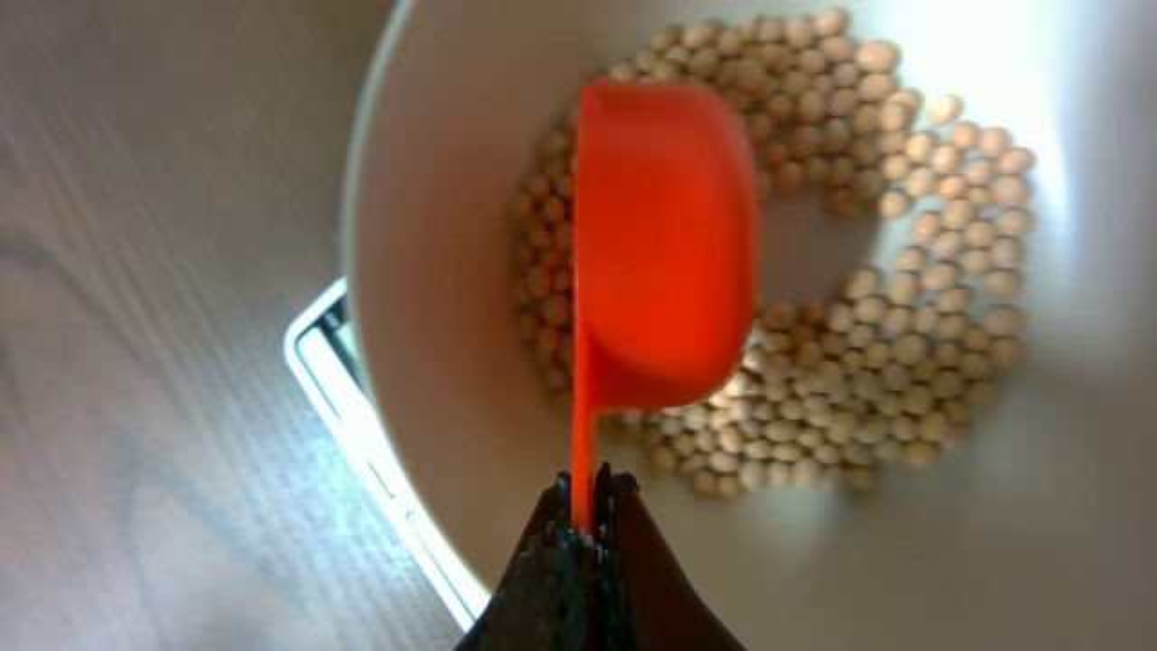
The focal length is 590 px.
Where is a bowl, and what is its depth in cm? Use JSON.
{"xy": [986, 557], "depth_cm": 11.9}
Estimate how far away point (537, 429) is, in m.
0.139
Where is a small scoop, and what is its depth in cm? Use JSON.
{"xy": [664, 172], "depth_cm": 9.1}
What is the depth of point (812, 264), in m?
0.143
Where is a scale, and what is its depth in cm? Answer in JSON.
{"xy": [319, 335], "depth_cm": 20.1}
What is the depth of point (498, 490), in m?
0.117
